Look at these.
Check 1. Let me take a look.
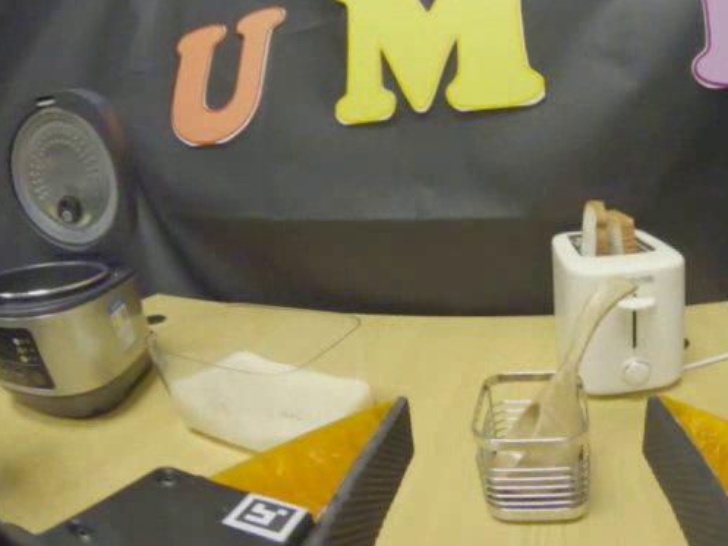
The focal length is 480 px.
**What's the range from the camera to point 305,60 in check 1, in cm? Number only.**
78.1

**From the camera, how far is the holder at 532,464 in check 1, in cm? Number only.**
28.3

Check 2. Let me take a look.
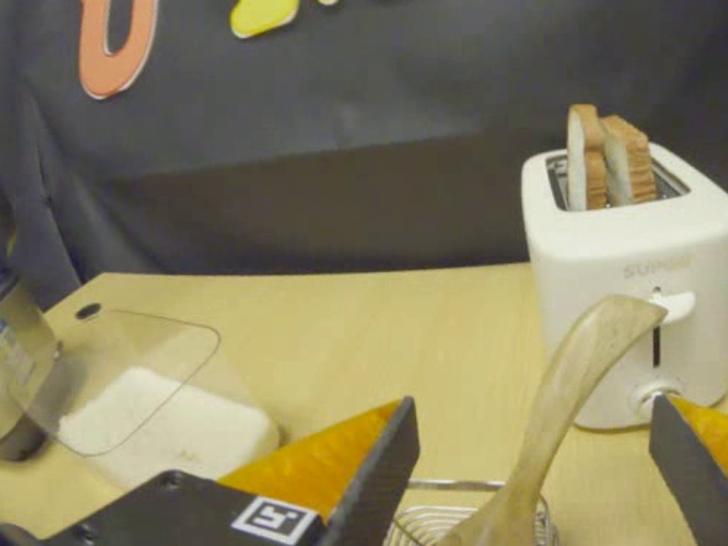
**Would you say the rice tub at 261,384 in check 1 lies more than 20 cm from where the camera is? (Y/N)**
Y

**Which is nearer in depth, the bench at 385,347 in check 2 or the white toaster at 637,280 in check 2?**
white toaster

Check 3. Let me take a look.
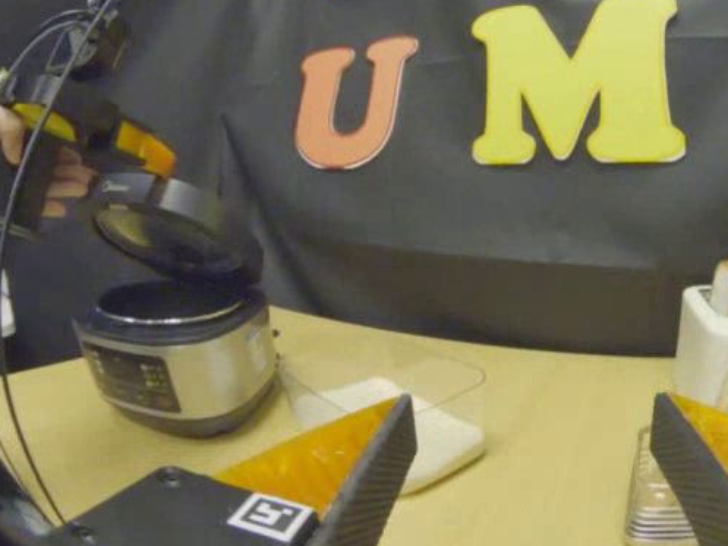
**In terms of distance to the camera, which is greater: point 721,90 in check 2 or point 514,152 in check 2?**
point 514,152 in check 2

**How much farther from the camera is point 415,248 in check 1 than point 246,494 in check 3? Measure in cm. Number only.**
66.3

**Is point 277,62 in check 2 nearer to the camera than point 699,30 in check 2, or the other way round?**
point 699,30 in check 2

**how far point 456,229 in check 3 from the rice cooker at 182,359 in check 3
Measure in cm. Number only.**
52.1

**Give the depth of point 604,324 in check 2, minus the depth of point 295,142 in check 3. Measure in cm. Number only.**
-88.4

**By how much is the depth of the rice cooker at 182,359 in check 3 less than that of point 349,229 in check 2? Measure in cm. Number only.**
11.8

